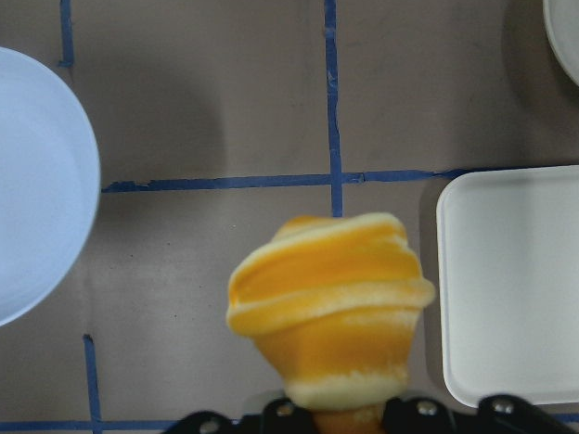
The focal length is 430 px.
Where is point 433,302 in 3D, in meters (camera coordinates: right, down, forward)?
(0.136, 0.081, 0.405)

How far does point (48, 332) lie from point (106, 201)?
14.4cm

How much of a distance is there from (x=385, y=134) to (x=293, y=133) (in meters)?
0.084

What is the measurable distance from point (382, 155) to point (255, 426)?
32.0cm

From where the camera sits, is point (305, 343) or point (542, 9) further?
point (542, 9)

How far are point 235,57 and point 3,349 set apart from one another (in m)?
0.367

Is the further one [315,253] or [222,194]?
[222,194]

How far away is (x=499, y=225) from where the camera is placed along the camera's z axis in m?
0.396

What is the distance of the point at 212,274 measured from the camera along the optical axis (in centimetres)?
41.4

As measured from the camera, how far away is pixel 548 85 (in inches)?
15.16

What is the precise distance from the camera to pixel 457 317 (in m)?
0.406

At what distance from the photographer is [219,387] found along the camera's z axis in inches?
16.70

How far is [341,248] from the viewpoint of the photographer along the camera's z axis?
0.114 metres

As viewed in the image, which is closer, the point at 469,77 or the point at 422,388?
the point at 469,77

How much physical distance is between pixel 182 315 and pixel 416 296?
34.4cm

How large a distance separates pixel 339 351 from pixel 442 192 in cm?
32.1

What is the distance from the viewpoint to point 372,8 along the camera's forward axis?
385 mm

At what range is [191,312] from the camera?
0.418 meters

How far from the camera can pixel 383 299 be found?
109 mm

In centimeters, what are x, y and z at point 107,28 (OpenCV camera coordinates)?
(-16.7, -17.4, 39.6)

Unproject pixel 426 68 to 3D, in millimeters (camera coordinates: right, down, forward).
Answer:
(123, -134, 388)
